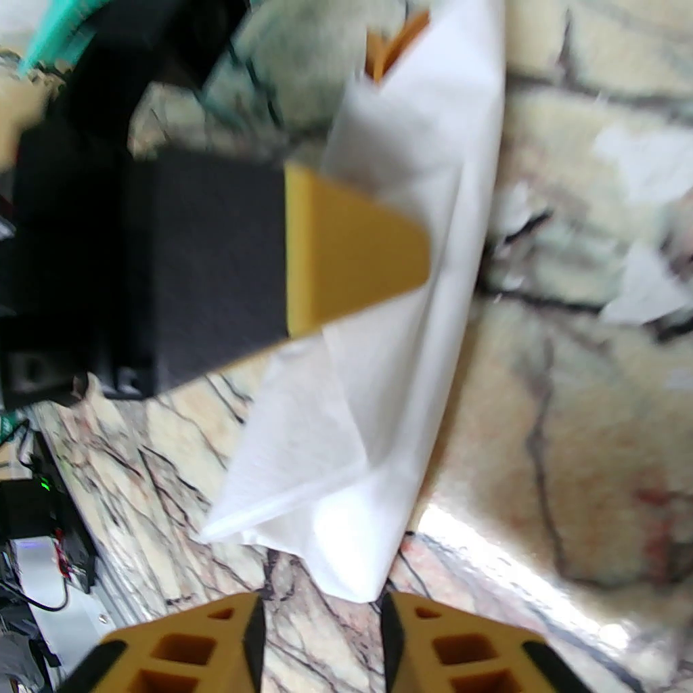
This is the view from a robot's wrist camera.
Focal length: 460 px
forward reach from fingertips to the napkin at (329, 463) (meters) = 0.038
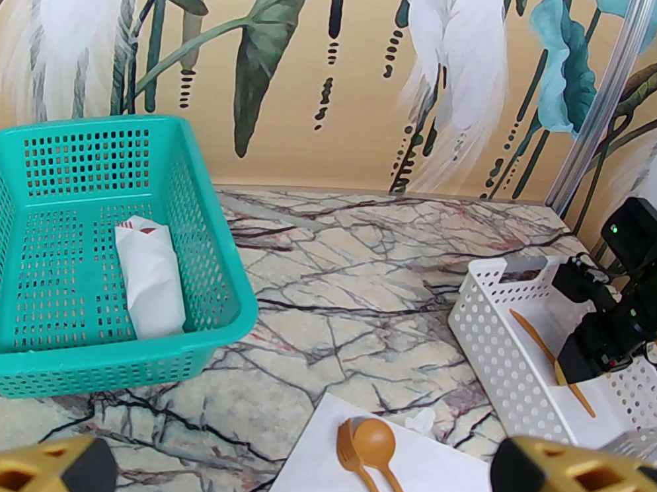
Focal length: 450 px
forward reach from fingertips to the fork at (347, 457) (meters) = 0.156
